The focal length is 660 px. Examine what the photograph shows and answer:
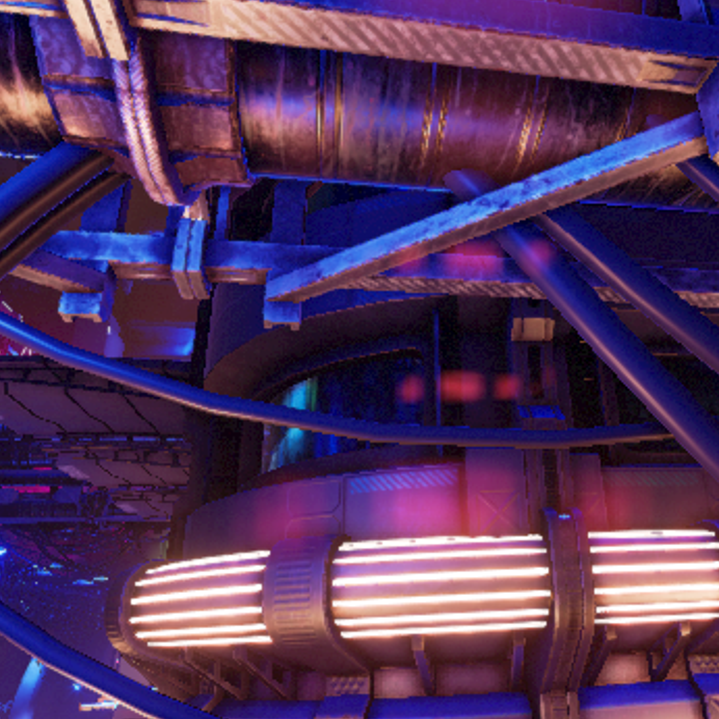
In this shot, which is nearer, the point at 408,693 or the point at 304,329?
the point at 408,693

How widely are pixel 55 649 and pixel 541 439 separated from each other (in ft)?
7.00

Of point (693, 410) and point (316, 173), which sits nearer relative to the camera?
point (693, 410)

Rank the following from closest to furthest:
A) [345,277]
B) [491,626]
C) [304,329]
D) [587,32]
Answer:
[587,32], [345,277], [491,626], [304,329]

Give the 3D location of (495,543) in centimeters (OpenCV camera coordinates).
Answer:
(113, 148, 534)

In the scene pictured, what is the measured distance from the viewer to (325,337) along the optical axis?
24.1 feet

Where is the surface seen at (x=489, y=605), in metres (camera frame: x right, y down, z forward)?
(1.05, 1.91, 5.17)

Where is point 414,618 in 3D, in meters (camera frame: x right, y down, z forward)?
(0.47, 2.00, 5.25)

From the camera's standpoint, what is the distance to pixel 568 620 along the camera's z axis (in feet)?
16.7

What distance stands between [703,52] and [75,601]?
5800cm

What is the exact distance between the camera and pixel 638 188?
3.41m

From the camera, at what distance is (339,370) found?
7.60 metres

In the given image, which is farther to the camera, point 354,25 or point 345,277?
point 345,277

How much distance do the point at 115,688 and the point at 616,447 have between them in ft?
18.3

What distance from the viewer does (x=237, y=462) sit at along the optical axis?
9.06m

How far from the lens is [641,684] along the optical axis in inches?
228

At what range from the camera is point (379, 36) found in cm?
244

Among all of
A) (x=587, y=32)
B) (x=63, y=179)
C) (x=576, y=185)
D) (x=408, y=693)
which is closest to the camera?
(x=587, y=32)

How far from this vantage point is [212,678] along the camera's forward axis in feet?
21.6

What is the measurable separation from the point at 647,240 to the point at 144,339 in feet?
270

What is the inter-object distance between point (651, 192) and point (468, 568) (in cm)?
322

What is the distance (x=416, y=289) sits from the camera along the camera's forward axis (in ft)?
14.1

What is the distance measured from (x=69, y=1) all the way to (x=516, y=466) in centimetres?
459
